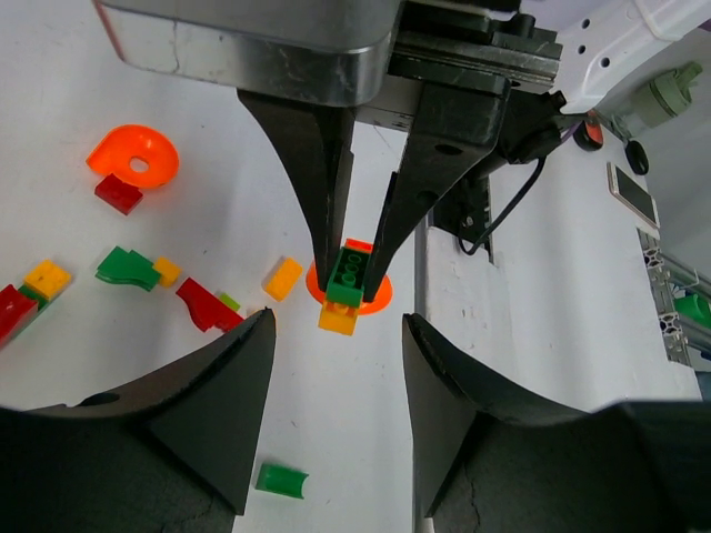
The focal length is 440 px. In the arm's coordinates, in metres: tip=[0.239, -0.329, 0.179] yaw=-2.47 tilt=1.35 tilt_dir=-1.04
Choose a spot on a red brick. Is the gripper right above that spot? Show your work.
Red brick: at (117, 194)
Where the gripper would land: (206, 388)
Offset right in the picture: about -0.078 m
Offset up in the picture: about 0.113 m
Picture right, in the arm's axes = (cos(yaw), sin(yaw)) = (cos(-2.47), sin(-2.47)) = (-0.783, -0.622)
Picture up, in the arm's axes = (-sin(yaw), cos(yaw)) = (0.622, -0.783)
Move = offset right * picture right + offset up * picture up = -0.078 * (-0.783, -0.622) + 0.113 * (0.622, -0.783) = (0.131, -0.040) m
Target = tip + move = (0.239, -0.329) + (0.131, -0.040) = (0.370, -0.369) m
Distance to move = sqrt(0.131^2 + (-0.040)^2) = 0.137 m
Lined up (within 0.02 m)? 0.137 >= 0.02, so no
